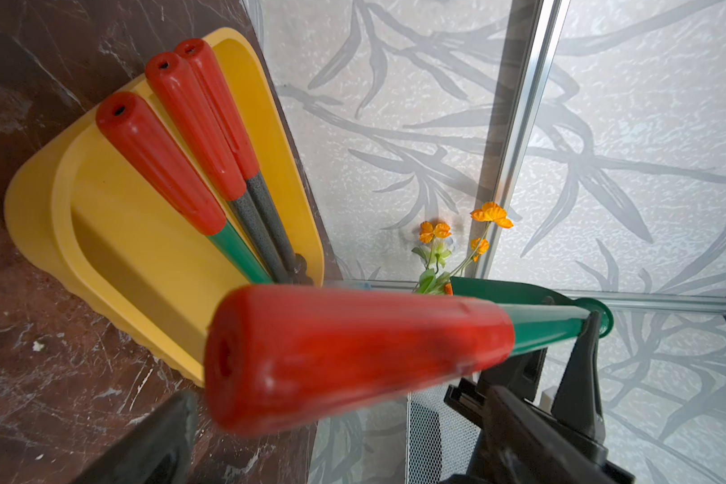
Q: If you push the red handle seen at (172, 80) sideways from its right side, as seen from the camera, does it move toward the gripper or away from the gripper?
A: Away from the gripper
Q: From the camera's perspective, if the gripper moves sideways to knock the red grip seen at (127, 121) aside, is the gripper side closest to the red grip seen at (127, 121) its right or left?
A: Left
